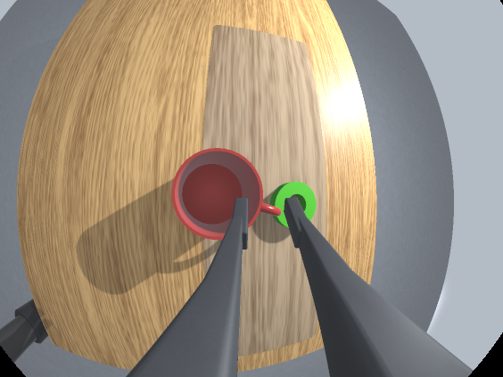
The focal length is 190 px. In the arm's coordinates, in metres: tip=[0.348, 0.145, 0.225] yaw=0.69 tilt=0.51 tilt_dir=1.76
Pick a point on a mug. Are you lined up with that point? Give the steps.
Mug: at (217, 192)
Spot straight below the gripper: (227, 199)
Gap right in the picture ≈ -0.015 m
Gap up in the picture ≈ 0.011 m
Picture right, in the arm's axes = (cos(yaw), sin(yaw)) = (cos(0.69), sin(0.69)) = (0.771, 0.637)
Picture up, in the arm's axes = (-sin(yaw), cos(yaw)) = (-0.637, 0.771)
Move = gap right × picture right + gap up × picture up = -0.015 × (0.771, 0.637) + 0.011 × (-0.637, 0.771) = (-0.019, -0.001) m
Goal = tip + move = (0.348, 0.145) + (-0.019, -0.001) = (0.329, 0.144) m
Length of the move = √((-0.019)² + (-0.001)²) = 0.019 m
Lined up (within 0.02 m)? 0.019 < 0.02, so yes
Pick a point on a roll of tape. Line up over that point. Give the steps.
Roll of tape: at (302, 196)
Spot straight below the gripper: (227, 199)
Gap right in the picture ≈ 0.107 m
Gap up in the picture ≈ 0.004 m
Picture right, in the arm's axes = (cos(yaw), sin(yaw)) = (cos(0.69), sin(0.69)) = (0.771, 0.637)
Picture up, in the arm's axes = (-sin(yaw), cos(yaw)) = (-0.637, 0.771)
Move = gap right × picture right + gap up × picture up = 0.107 × (0.771, 0.637) + 0.004 × (-0.637, 0.771) = (0.080, 0.071) m
Goal = tip + move = (0.348, 0.145) + (0.080, 0.071) = (0.428, 0.216) m
Length of the move = √(0.080² + 0.071²) = 0.107 m
Lined up already (within 0.02 m)? 0.107 ≥ 0.02, so no
